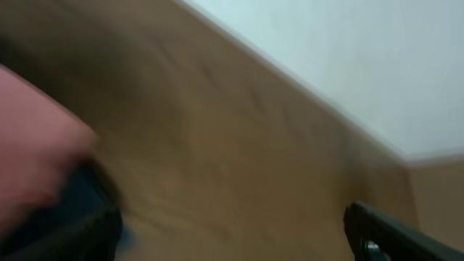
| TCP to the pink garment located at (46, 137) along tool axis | 4.6 cm. |
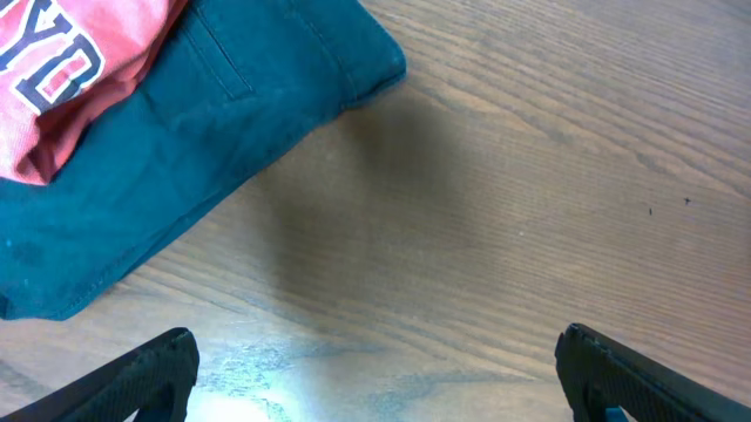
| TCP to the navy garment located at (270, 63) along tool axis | 16.7 cm. |
